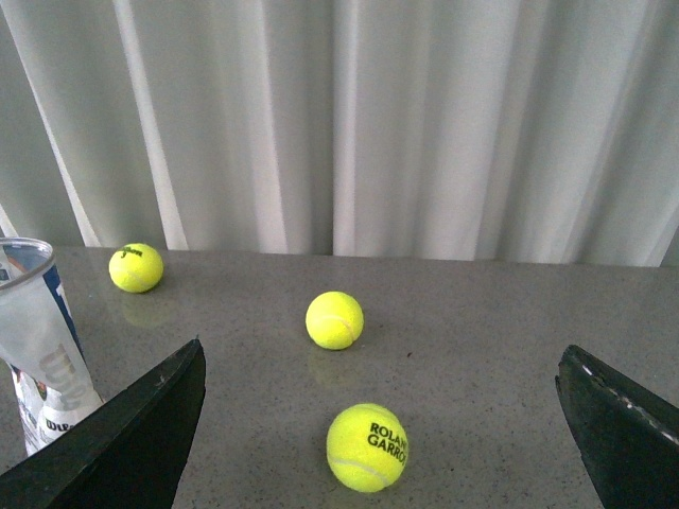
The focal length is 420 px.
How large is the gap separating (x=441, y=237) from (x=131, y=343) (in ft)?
1.557

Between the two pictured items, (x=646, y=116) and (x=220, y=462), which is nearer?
(x=220, y=462)

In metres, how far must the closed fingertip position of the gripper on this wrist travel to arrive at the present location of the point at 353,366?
0.392

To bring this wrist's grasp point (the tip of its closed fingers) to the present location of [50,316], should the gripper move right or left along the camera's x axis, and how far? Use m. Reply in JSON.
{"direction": "left", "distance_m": 0.181}

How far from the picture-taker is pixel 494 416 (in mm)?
422

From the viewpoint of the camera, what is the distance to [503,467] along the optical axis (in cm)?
37.3

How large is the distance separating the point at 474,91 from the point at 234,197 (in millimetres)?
397

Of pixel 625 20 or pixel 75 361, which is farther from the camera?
pixel 625 20

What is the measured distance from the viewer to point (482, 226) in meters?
0.687

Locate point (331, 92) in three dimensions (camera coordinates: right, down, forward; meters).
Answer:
(-0.012, -0.234, 0.590)

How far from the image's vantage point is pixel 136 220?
2.378 ft

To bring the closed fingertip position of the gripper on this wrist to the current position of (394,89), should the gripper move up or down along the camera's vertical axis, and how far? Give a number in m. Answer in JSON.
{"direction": "up", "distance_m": 0.255}

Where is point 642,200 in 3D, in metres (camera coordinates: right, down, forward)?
(0.469, -0.091, 0.648)

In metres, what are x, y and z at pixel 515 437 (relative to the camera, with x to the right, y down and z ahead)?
(0.167, 0.170, 0.400)

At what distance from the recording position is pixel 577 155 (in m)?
0.594

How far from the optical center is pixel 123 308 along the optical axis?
57.1 centimetres

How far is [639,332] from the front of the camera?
1.762 ft

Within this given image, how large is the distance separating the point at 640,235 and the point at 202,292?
68.7 centimetres

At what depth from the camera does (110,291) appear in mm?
605

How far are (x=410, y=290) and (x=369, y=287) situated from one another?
59 millimetres

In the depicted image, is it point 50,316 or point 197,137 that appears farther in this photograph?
point 197,137

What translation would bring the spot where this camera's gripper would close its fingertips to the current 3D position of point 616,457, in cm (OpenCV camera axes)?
(4.5, 1.5, -2.0)

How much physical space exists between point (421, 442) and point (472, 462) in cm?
4.7

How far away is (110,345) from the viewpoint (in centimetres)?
50.7

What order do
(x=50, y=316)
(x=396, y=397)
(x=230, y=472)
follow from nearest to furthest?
(x=50, y=316), (x=230, y=472), (x=396, y=397)

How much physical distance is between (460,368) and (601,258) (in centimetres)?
41.3

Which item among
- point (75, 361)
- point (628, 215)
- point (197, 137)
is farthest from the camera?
point (628, 215)
